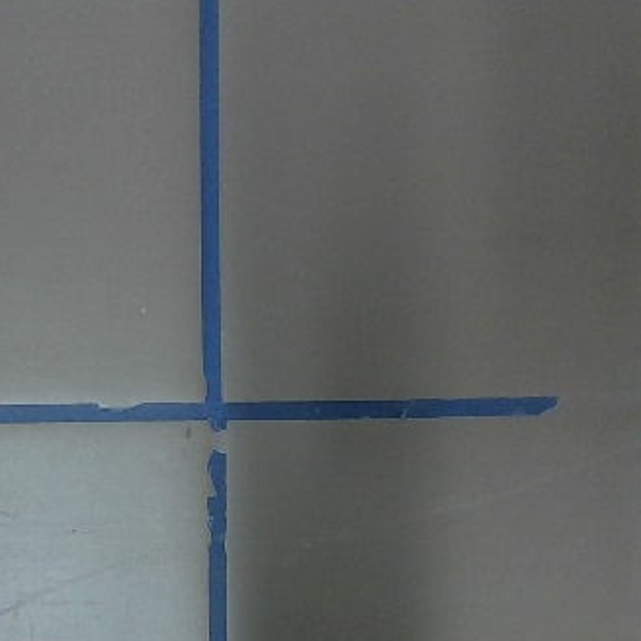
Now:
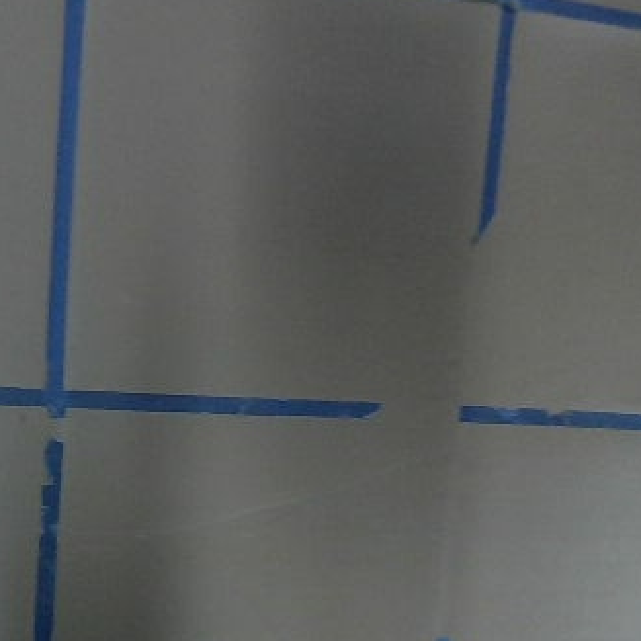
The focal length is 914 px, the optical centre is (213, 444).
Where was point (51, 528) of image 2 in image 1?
[219, 539]
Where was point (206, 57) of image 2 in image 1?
[345, 62]
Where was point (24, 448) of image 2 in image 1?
[189, 461]
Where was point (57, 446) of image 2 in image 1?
[220, 458]
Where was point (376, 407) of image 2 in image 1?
[552, 402]
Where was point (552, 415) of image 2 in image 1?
out of view
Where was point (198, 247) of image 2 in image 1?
[349, 251]
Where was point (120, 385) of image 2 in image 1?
[278, 395]
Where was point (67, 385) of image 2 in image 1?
[225, 398]
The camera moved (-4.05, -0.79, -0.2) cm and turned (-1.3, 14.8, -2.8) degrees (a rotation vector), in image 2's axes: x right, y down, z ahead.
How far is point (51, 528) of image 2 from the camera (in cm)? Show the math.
In image 1: (219, 539)
Lens distortion: small
Without the rotation = (219, 539) rotated by (1.3, -14.8, 2.8) degrees = (-26, 515)
Disparity in x = -26 - 51 = -77 px
Pixels from centre = -26 - 213 = -239 px
Depth = (focal length * move right - pixels from centre * move ahead) / disparity = (914 * (-4.05) - (-239) * (-0.2)) / (-77) = (-3701.7 - 47.8) / (-77) = -3749.5 / (-77) = 48.7 cm
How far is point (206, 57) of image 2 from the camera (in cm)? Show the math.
In image 1: (345, 62)
Lens distortion: small
Without the rotation = (345, 62) rotated by (1.3, -14.8, 2.8) degrees = (127, 41)
Disparity in x = 127 - 206 = -79 px
Pixels from centre = 127 - 213 = -86 px
Depth = (focal length * move right - pixels from centre * move ahead) / disparity = (914 * (-4.05) - (-86) * (-0.2)) / (-79) = (-3701.7 - 17.2) / (-79) = -3718.9 / (-79) = 47.1 cm
